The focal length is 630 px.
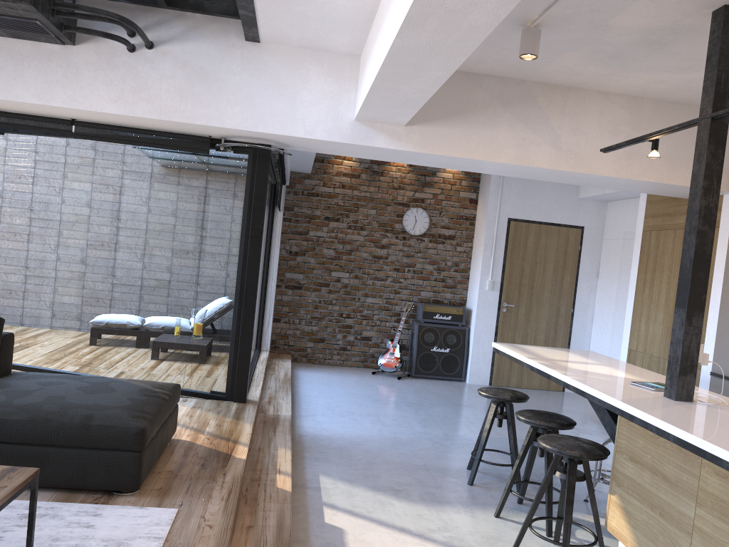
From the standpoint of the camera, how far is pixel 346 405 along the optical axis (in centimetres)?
615

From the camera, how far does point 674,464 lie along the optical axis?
2560 mm

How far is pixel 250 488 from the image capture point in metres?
3.55

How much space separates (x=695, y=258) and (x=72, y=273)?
15.2 ft

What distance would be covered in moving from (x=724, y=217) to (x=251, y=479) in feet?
13.5

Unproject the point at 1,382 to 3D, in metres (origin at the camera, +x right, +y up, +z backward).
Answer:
(-2.00, -0.55, -3.49)

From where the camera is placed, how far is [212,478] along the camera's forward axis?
3359 mm

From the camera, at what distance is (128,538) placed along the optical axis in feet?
8.55

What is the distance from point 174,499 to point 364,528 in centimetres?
103

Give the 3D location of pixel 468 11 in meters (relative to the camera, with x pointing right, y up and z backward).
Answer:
(0.39, 1.02, -2.37)

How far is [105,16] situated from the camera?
151 inches

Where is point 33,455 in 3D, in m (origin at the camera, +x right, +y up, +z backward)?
(-1.54, -0.80, -2.95)

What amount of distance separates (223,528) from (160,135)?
3102 mm

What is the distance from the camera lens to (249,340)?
16.4 ft

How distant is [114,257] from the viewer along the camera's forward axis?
522 centimetres

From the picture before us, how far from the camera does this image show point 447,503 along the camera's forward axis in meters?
3.91

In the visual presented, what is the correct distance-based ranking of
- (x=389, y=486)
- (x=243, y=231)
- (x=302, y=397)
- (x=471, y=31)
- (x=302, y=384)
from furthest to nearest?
(x=302, y=384) → (x=302, y=397) → (x=243, y=231) → (x=389, y=486) → (x=471, y=31)

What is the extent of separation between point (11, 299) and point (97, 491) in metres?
3.05

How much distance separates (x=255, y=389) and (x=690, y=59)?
4091 millimetres

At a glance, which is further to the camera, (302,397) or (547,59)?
(302,397)

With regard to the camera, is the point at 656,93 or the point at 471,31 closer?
the point at 471,31

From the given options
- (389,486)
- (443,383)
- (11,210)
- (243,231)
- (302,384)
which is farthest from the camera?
(443,383)

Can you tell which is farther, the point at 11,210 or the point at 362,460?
the point at 11,210
